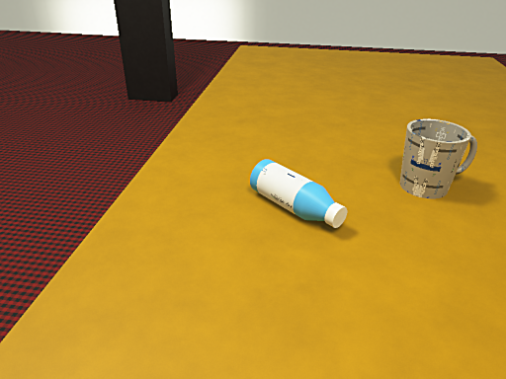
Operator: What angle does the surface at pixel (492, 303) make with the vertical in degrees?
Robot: 90 deg.
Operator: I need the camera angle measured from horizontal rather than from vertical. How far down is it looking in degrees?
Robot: 32 deg.
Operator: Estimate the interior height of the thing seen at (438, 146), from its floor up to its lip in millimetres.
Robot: 93 mm.
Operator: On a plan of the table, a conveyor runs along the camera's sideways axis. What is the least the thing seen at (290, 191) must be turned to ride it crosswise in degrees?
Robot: 42 deg.
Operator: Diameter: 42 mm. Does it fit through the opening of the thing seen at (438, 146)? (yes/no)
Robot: Yes.
